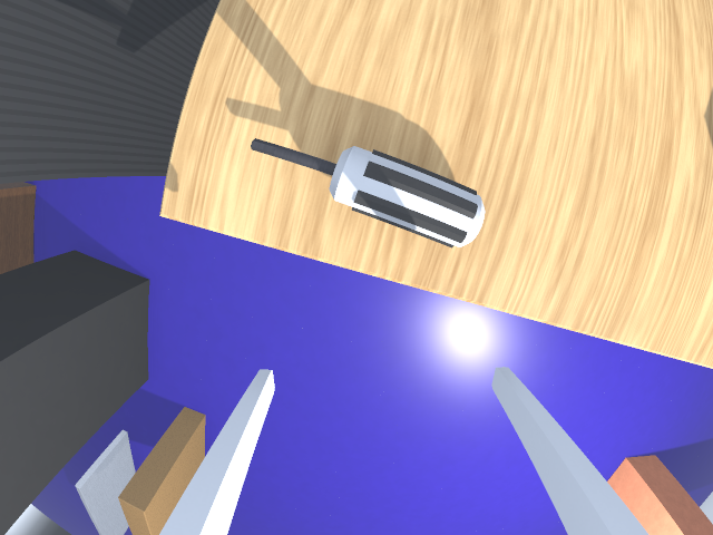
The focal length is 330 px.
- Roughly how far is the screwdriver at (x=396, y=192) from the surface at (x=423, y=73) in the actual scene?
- It's about 5.7cm.
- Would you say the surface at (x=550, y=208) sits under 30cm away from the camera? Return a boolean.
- true
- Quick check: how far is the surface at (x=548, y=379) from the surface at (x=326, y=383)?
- I get 89.2cm.
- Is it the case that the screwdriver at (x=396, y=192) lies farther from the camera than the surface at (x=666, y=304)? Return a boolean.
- false
